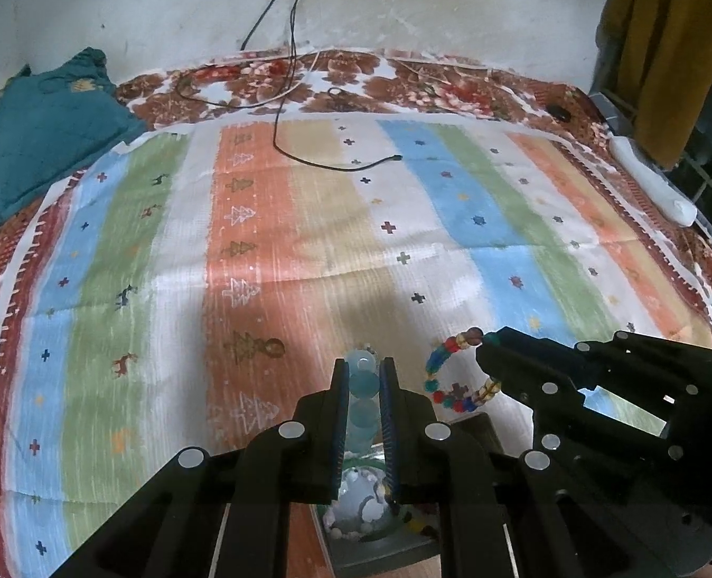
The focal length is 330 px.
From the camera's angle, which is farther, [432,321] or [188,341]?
[432,321]

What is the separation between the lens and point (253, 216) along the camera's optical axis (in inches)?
15.84

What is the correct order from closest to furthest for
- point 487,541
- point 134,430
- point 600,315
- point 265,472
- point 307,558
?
point 487,541, point 265,472, point 307,558, point 134,430, point 600,315

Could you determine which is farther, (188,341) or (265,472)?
(188,341)

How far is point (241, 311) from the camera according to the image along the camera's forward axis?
1.044 ft

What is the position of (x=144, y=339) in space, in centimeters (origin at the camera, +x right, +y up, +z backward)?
(-21.8, -5.1, -28.0)

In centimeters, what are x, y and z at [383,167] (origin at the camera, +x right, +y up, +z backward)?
(4.4, 19.7, -50.1)

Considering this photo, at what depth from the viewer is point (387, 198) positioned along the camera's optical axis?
453 millimetres

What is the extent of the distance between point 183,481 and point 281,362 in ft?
0.778

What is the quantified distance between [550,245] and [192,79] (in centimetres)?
90.7

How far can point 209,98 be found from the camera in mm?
613

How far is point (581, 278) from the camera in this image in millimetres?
407

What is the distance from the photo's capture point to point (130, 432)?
8.75 inches

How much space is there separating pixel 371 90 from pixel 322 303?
24.68 inches

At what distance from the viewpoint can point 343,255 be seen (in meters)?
0.377

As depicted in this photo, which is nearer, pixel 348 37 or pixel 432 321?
pixel 432 321

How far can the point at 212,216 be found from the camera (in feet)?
1.296

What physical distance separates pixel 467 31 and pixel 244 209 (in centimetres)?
93.9

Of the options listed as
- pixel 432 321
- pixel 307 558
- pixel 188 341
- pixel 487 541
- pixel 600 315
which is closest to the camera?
pixel 487 541

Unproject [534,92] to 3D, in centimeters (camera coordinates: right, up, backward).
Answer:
(61.0, 68.0, -84.1)

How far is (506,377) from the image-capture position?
0.134m

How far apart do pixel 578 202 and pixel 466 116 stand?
35.6cm

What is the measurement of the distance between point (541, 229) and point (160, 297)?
0.546 meters
